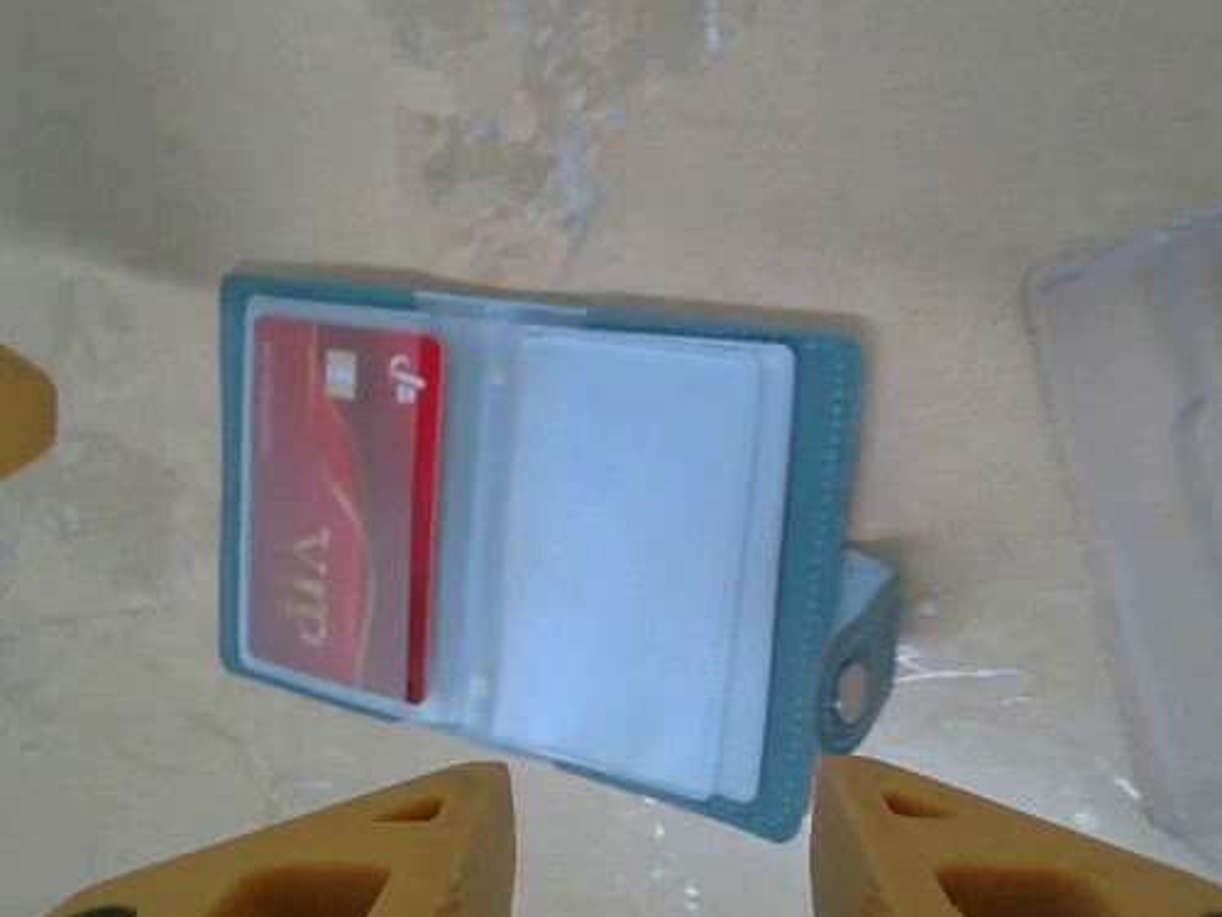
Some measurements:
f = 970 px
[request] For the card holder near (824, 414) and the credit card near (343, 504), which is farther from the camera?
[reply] the credit card
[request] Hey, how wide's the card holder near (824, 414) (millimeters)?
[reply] I'd estimate 103 millimeters.
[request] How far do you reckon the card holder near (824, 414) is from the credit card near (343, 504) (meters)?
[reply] Around 0.115 meters.
